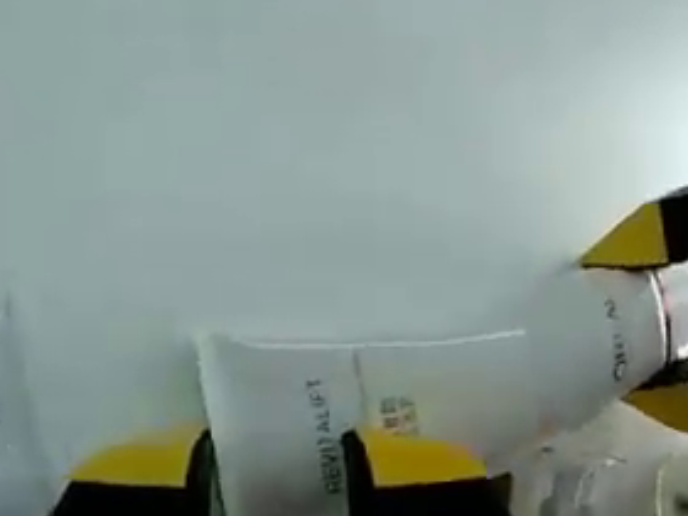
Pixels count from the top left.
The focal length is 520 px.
[request] Roughly how much farther back than the tube at column 411, row 411 is pixel column 546, row 18? Tell me briefly.
[reply] Something like 8.1 centimetres.
[request] Distance of pixel column 13, row 70 from the lens? Tell me briefly.
[reply] Around 11.6 centimetres.
[request] Guess how far pixel column 222, row 391 is from the lens. Tell me briefly.
[reply] The camera is 11.9 centimetres from pixel column 222, row 391.
[request] How do pixel column 261, row 47 and pixel column 25, row 364 compare, which is closer to the camera? Tell me briefly.
[reply] Pixel column 25, row 364, I think.
